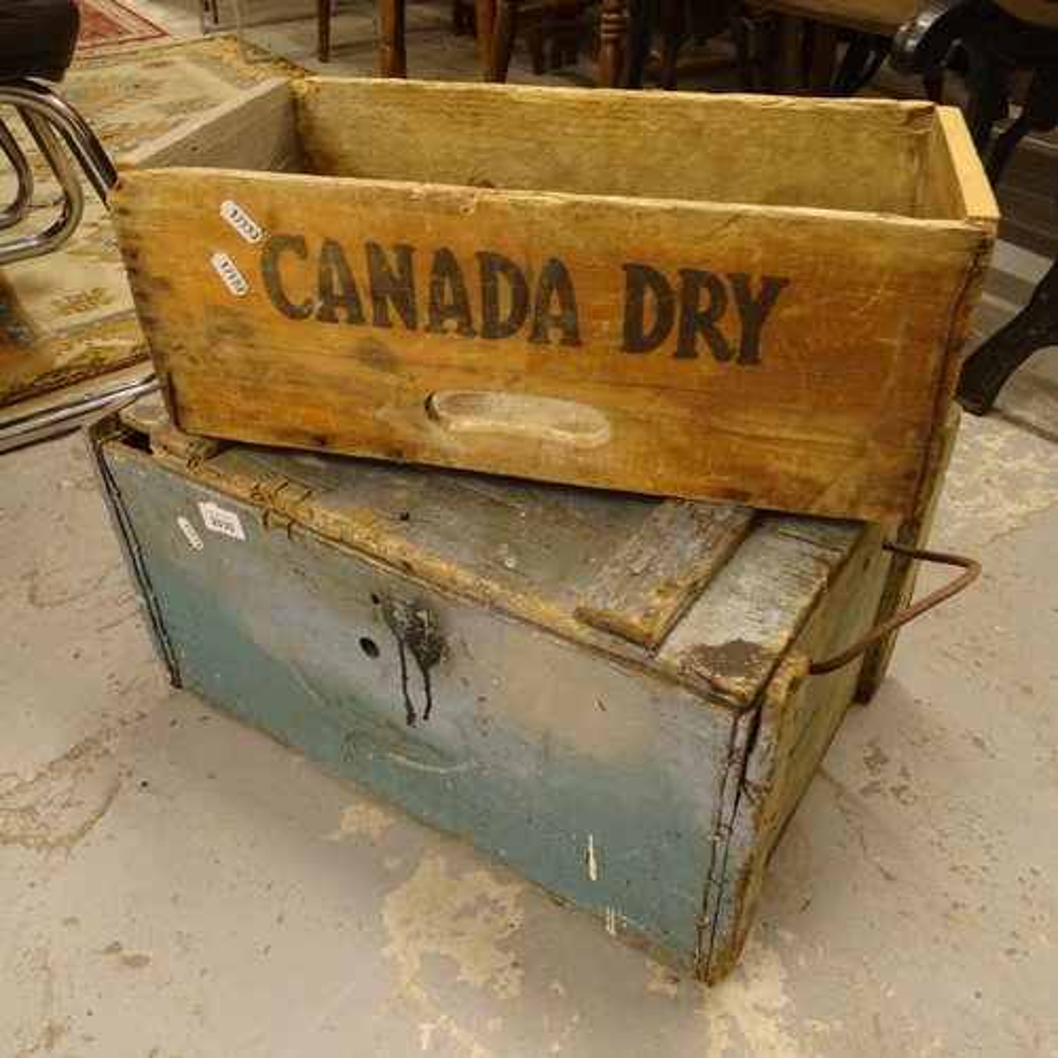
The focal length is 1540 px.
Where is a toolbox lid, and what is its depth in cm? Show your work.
Location: (551, 549)
Endpoints: (100, 441), (811, 612)
Apparent size = √((811 − 100)² + (612 − 441)²) = 731 px
True size ≈ 36.9 cm
Distance = focal length × true size ÷ apparent size = 1540 × 36.9 ÷ 731 = 77.7 cm
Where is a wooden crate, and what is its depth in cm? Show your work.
Location: (570, 282)
Endpoints: (125, 257), (970, 307)
Apparent size = √((970 − 125)² + (307 − 257)²) = 846 px
True size ≈ 42.7 cm
Distance = focal length × true size ÷ apparent size = 1540 × 42.7 ÷ 846 = 77.7 cm
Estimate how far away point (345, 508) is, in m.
0.810
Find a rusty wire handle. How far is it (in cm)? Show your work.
Location: (910, 610)
Endpoints: (809, 673), (961, 555)
Apparent size = √((961 − 809)² + (673 − 555)²) = 192 px
True size ≈ 10.3 cm
Distance = focal length × true size ÷ apparent size = 1540 × 10.3 ÷ 192 = 82.6 cm
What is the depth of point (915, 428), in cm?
74.2
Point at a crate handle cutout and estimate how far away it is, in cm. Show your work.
Location: (519, 417)
Endpoints: (426, 405), (612, 430)
Apparent size = √((612 − 426)² + (430 − 405)²) = 188 px
True size ≈ 11.2 cm
Distance = focal length × true size ÷ apparent size = 1540 × 11.2 ÷ 188 = 91.7 cm
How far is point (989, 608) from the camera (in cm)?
108.8
